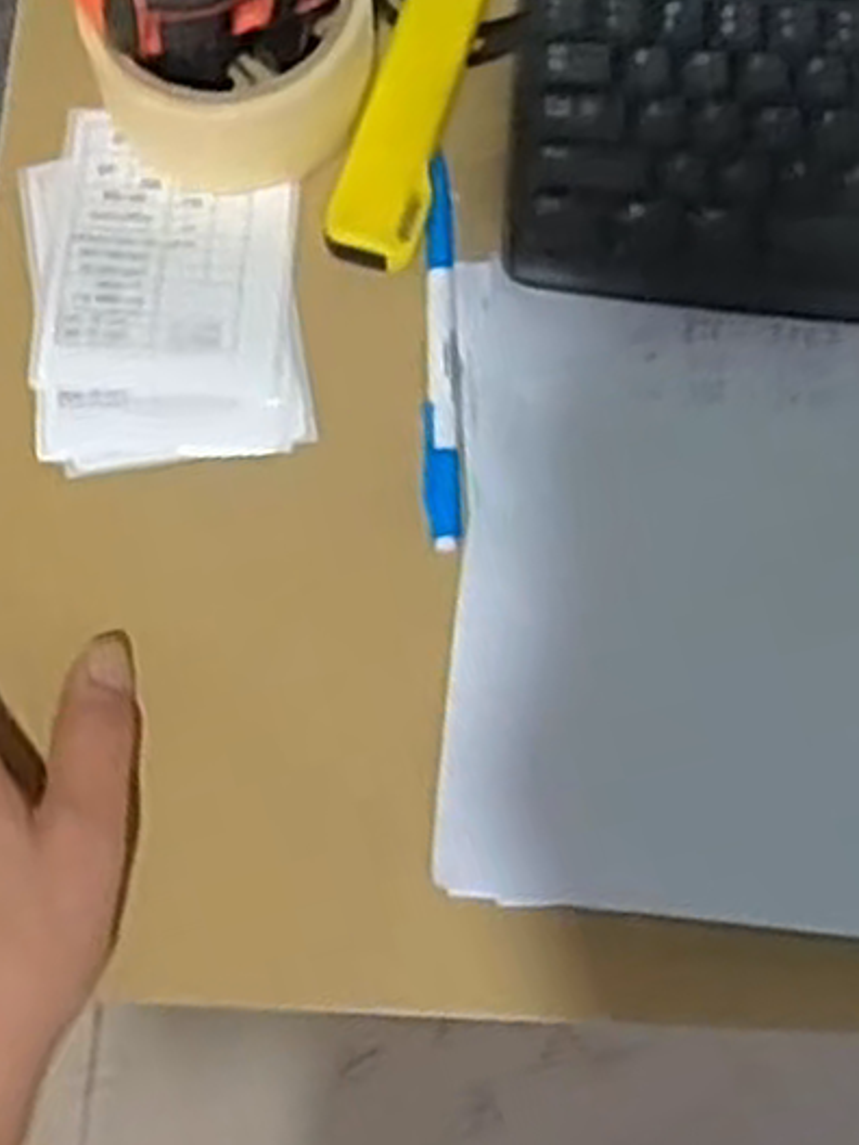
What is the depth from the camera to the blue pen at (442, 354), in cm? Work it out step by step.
Opposite edges: (442, 155), (442, 552)
Real span across the view ≈ 12.7 cm
Span in pixels = 552 − 155 = 397 px
Focal length ≈ 1680 px
Depth = focal length × real span ÷ span in pixels = 1680 × 12.7 ÷ 397 = 53.7 cm
